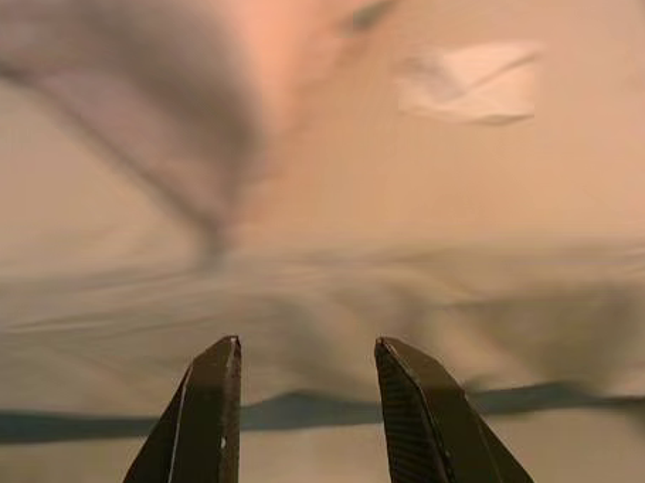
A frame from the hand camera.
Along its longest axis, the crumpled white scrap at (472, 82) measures 112 mm.
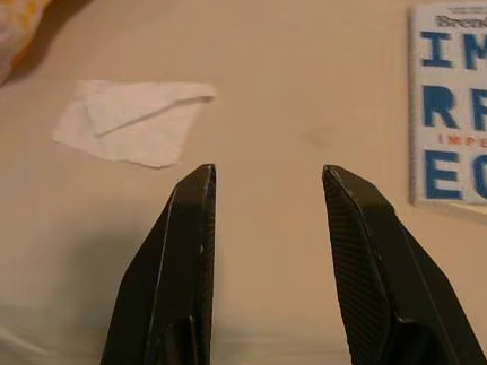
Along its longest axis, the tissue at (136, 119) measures 103 mm.
